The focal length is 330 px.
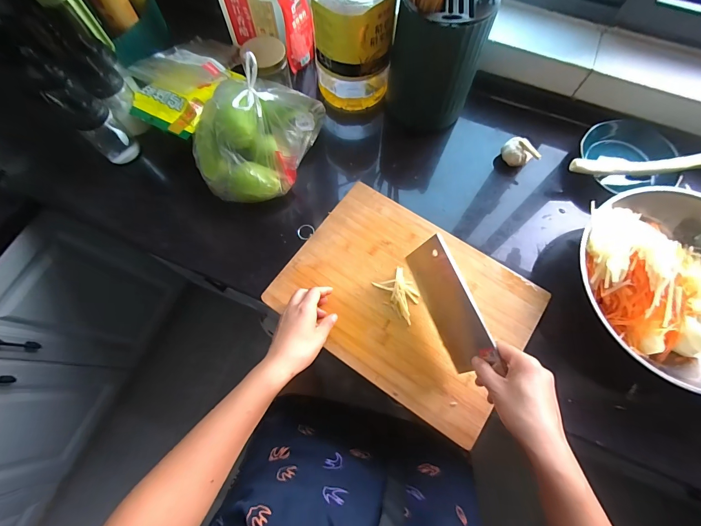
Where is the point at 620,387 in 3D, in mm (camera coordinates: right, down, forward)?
(407, 188, 493)

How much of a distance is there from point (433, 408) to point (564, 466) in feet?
0.57

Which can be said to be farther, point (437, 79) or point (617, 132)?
point (617, 132)

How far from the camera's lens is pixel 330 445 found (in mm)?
518

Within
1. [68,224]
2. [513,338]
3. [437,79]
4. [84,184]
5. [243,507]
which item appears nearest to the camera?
[243,507]

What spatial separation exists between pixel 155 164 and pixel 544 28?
0.82 meters

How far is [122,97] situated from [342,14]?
423 mm

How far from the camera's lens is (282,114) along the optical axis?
1.831ft

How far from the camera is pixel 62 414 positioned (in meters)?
0.85

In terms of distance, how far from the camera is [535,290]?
0.52 metres

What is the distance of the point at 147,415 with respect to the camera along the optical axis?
1.14 m

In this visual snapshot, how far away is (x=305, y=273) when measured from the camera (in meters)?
0.53

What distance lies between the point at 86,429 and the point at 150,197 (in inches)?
29.25

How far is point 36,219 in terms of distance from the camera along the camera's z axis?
0.65m

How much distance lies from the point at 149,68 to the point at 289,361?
63.2cm

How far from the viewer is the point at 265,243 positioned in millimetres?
556

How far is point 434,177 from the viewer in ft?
2.76

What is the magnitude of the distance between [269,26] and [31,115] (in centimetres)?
76.1

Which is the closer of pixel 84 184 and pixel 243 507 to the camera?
pixel 243 507

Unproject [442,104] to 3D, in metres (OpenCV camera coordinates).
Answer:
(0.164, -0.284, 0.587)

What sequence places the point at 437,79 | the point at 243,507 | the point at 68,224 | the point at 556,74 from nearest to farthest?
the point at 243,507
the point at 437,79
the point at 556,74
the point at 68,224

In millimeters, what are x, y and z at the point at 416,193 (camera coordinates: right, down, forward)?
(176, -185, 875)

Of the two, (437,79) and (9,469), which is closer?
(437,79)
